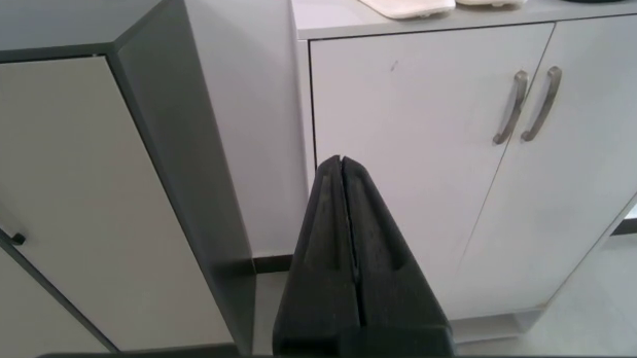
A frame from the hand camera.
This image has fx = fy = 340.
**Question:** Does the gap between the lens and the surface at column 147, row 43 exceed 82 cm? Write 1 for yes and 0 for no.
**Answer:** 0

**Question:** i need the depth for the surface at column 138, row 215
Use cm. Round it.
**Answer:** Close to 38 cm.

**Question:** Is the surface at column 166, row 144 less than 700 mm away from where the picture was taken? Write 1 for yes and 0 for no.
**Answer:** 1

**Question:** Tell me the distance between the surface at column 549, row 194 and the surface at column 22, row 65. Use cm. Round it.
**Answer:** My estimate is 58 cm.

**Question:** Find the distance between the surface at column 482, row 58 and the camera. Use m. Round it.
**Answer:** The surface at column 482, row 58 sits about 0.31 m away.

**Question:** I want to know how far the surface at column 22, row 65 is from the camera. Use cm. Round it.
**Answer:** 27 cm from the camera.

